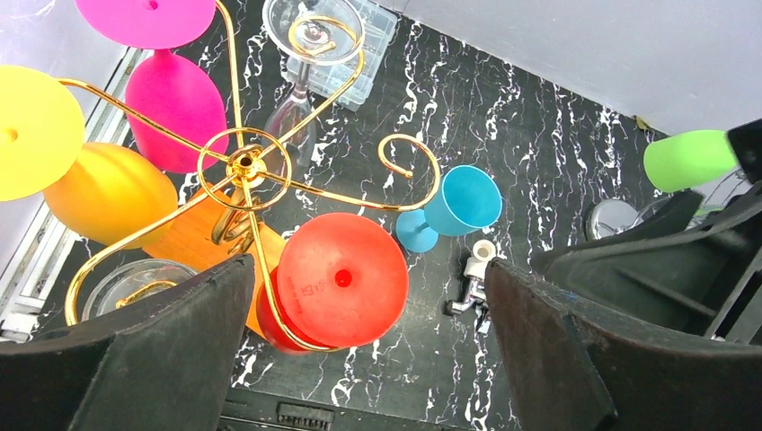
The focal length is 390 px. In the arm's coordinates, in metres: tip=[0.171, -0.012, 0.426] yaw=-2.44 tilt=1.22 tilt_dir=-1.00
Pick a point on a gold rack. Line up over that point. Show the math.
Gold rack: at (247, 171)
Spot straight below the gripper: (326, 290)
Error right in the image: about -0.049 m
Error up in the image: about 0.074 m
Image right, in the arm's axes = (cos(yaw), sin(yaw)) = (cos(-2.44), sin(-2.44)) = (-0.764, -0.645)
Image up, in the arm's axes = (-sin(yaw), cos(yaw)) = (0.645, -0.764)
Move = error right * image right + error up * image up = -0.049 * (-0.764, -0.645) + 0.074 * (0.645, -0.764) = (0.085, -0.025) m
New position = tip + move = (0.171, -0.012) + (0.085, -0.025) = (0.256, -0.037) m
Distance to move = sqrt(0.085^2 + (-0.025)^2) = 0.089 m
Lined up to begin with (within 0.02 m)? 0.089 >= 0.02, so no
